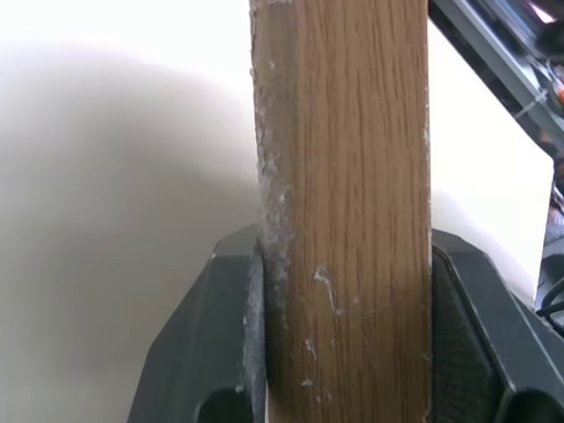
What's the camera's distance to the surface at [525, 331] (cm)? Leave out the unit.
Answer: 6.1
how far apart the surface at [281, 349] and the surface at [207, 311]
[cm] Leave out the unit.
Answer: 1.7
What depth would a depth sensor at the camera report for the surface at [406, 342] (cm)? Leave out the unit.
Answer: 7.2
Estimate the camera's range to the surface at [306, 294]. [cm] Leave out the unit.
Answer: 7.1
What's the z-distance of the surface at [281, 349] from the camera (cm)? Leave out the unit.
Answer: 7.4
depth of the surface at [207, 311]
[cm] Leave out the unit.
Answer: 6.2
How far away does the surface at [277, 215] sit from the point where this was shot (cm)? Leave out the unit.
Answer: 7.4
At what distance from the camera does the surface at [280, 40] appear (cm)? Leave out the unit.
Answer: 7.3
